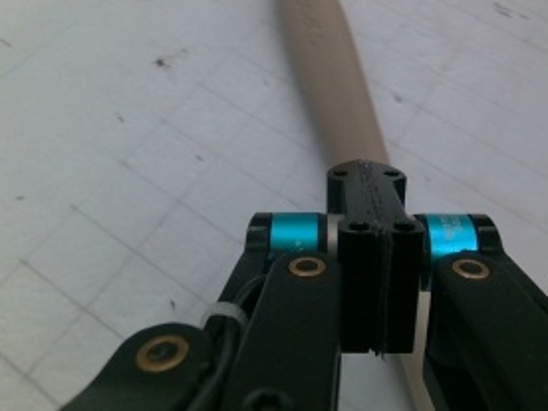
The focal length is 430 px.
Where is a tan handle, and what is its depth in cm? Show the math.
Location: (318, 34)
Edge pixels: (294, 69), (354, 49)
Apparent span = √((354 − 294)² + (69 − 49)²) = 63 px
Real span ≈ 2.3 cm
Depth = focal length × real span ÷ apparent span = 430 × 2.3 ÷ 63 = 15.7 cm
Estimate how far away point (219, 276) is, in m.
0.127
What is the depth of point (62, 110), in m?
0.147
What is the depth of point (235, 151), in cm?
14.6
